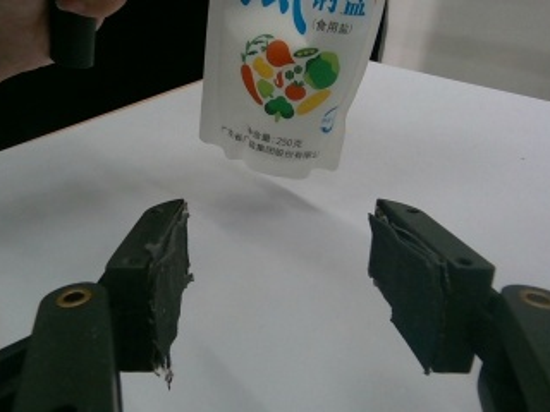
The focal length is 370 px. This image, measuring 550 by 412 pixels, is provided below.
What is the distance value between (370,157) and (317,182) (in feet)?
0.197

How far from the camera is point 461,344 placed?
2.88 inches

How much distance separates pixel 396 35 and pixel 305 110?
1.757 meters

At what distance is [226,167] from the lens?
321mm

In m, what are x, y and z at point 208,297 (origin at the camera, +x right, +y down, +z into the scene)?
(-0.039, 0.053, 0.214)

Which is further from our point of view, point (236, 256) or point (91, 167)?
point (91, 167)

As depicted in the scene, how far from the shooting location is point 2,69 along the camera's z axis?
8.15 inches

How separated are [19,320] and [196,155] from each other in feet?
0.626

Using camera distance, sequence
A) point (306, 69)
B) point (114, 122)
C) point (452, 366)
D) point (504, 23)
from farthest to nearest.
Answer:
1. point (504, 23)
2. point (114, 122)
3. point (306, 69)
4. point (452, 366)

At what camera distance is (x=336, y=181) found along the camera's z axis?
0.300 metres

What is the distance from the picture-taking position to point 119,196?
0.291m

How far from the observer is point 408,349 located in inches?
7.41

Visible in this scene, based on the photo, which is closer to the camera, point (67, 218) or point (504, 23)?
point (67, 218)

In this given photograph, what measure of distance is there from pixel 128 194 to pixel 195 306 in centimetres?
13.0

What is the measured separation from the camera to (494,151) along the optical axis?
12.86 inches

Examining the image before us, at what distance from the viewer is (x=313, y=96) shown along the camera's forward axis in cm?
22.2

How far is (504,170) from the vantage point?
0.998ft

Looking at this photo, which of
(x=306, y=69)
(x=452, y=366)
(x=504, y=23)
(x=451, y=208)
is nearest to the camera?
(x=452, y=366)

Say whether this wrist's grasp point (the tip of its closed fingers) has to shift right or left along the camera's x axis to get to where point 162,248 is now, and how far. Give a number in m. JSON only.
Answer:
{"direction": "left", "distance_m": 0.025}

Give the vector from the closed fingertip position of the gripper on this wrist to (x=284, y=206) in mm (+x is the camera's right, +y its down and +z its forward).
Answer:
(6, -6, 163)

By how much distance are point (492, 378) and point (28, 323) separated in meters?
0.223

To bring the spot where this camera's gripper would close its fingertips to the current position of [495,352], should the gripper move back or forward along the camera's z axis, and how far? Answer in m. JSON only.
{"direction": "back", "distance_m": 0.046}

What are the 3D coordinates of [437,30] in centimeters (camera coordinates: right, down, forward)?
(67.7, -74.0, 160.9)

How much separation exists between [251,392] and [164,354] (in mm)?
111

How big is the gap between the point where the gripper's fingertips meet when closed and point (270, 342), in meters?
0.101

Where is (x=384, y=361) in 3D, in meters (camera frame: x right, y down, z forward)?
(0.052, 0.075, 0.184)

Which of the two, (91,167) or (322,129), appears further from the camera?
(91,167)
